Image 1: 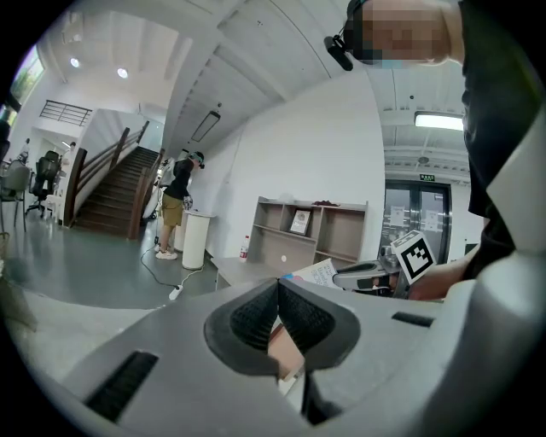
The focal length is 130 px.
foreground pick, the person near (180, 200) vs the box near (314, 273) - the box
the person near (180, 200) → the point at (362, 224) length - 73.3in
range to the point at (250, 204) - 56.1in
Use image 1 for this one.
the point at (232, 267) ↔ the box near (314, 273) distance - 31.8in
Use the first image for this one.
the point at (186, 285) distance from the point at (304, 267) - 44.9in
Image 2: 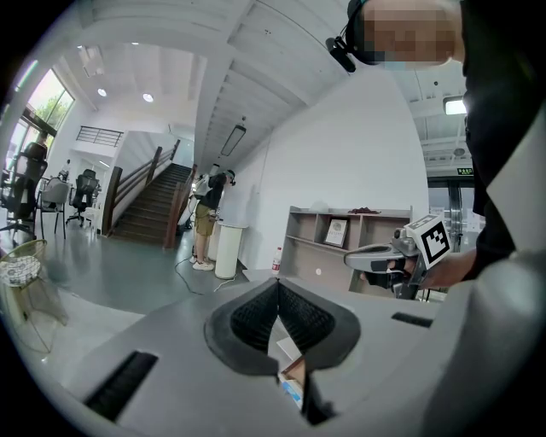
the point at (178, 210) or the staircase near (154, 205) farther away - the staircase near (154, 205)
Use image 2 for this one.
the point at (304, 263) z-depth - 40.2in
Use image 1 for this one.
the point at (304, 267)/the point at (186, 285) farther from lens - the point at (186, 285)
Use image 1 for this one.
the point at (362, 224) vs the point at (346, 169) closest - the point at (362, 224)
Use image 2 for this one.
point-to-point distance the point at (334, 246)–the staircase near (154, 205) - 147.6in
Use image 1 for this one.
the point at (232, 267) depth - 35.3in
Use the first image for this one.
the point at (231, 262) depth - 38.3in
